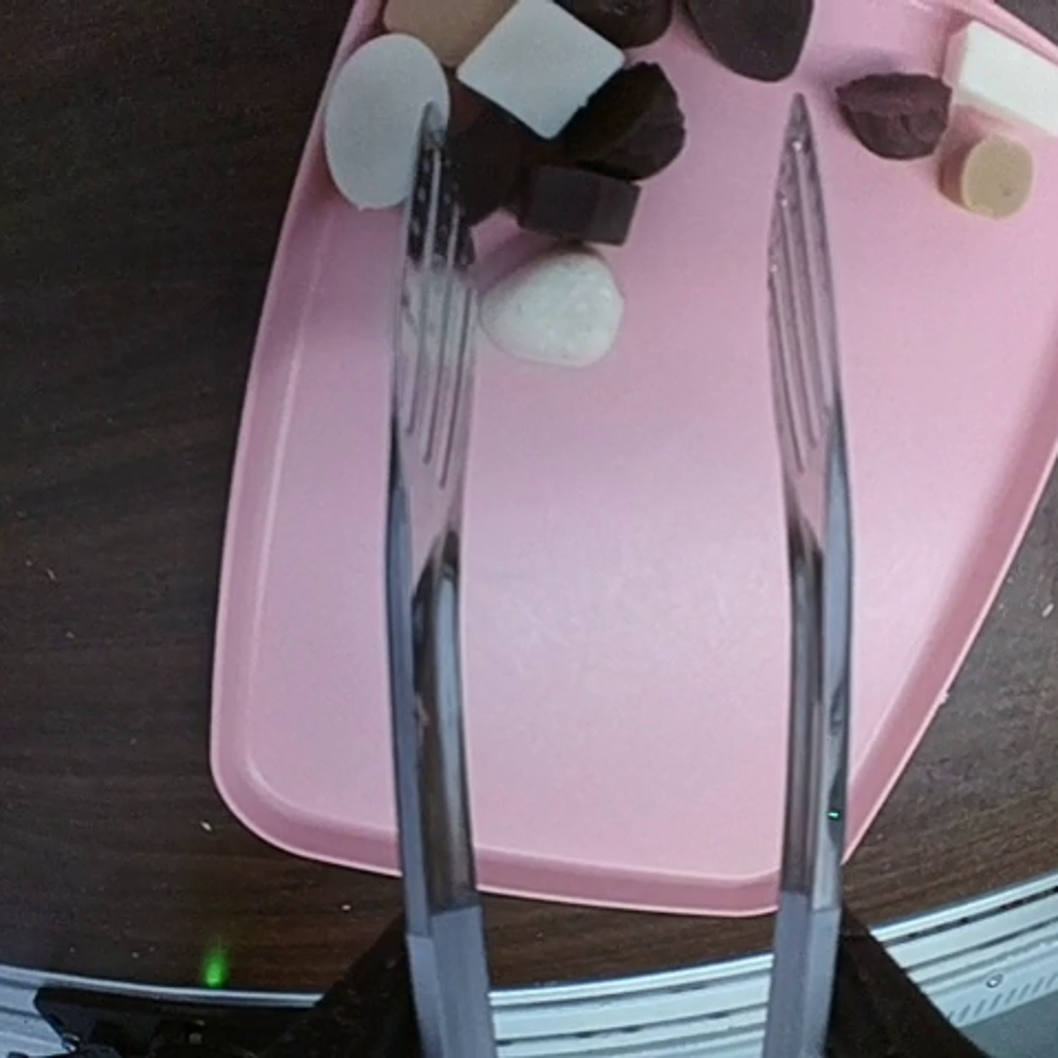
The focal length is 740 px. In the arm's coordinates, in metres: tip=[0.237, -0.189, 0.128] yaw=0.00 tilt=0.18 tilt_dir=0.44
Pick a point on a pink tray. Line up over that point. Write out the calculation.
Pink tray: at (624, 618)
Where the gripper would land: (555, 592)
Gap right in the picture ≈ 0.019 m
Gap up in the picture ≈ -0.009 m
Picture right, in the arm's axes = (cos(yaw), sin(yaw)) = (cos(0.00), sin(0.00)) = (1.000, 0.000)
Picture up, in the arm's axes = (-sin(yaw), cos(yaw)) = (0.000, 1.000)
Move = gap right * picture right + gap up * picture up = 0.019 * (1.000, 0.000) + (-0.009) * (0.000, 1.000) = (0.019, -0.009) m
New position = tip + move = (0.237, -0.189) + (0.019, -0.009) = (0.256, -0.198) m
Distance to move = sqrt(0.019^2 + (-0.009)^2) = 0.021 m
Lined up already (within 0.02 m)? 0.021 >= 0.02, so no
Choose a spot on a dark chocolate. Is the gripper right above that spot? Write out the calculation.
Dark chocolate: at (569, 203)
Where the gripper would land: (555, 592)
Gap right in the picture ≈ 0.002 m
Gap up in the picture ≈ 0.101 m
Picture right, in the arm's axes = (cos(yaw), sin(yaw)) = (cos(0.00), sin(0.00)) = (1.000, 0.000)
Picture up, in the arm's axes = (-sin(yaw), cos(yaw)) = (0.000, 1.000)
Move = gap right * picture right + gap up * picture up = 0.002 * (1.000, 0.000) + 0.101 * (0.000, 1.000) = (0.002, 0.101) m
New position = tip + move = (0.237, -0.189) + (0.002, 0.101) = (0.239, -0.088) m
Distance to move = sqrt(0.002^2 + 0.101^2) = 0.101 m
Lined up (within 0.02 m)? 0.101 >= 0.02, so no
